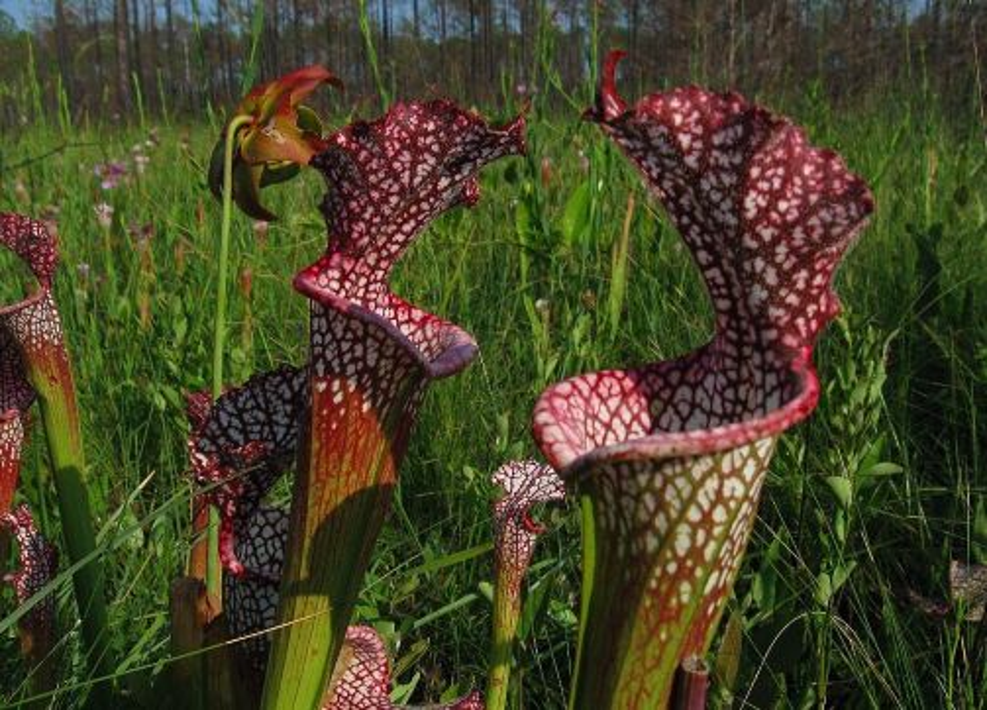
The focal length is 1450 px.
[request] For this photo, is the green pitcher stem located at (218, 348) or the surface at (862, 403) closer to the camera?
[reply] the green pitcher stem located at (218, 348)
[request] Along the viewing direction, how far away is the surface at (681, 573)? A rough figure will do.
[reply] 366 millimeters
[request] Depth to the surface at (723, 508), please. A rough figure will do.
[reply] 362 millimeters
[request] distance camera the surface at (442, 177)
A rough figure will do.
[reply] 413 millimeters
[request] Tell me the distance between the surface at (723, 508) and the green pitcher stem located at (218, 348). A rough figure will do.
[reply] 188 millimeters
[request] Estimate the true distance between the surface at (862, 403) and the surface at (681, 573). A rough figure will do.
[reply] 218 millimeters
